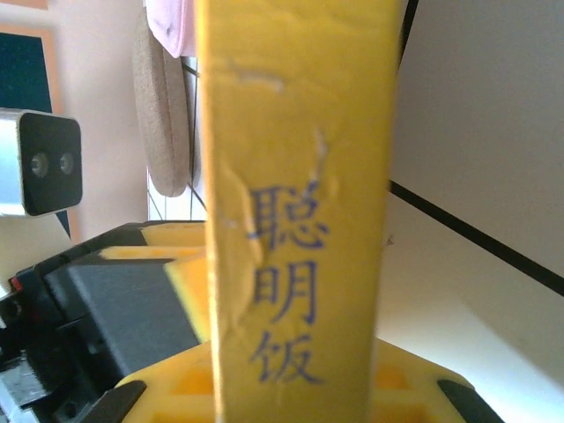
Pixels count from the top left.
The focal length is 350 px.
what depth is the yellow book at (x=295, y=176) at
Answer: From the lens, the yellow book at (x=295, y=176) is about 4.4 centimeters away.
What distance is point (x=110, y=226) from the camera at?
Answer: From where the picture was taken, point (x=110, y=226) is about 55.2 centimeters away.
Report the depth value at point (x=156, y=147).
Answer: In this image, the depth of point (x=156, y=147) is roughly 29.1 centimeters.
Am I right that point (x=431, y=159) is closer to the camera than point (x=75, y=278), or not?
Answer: yes
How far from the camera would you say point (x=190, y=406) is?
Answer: The camera is separated from point (x=190, y=406) by 5.7 centimeters.
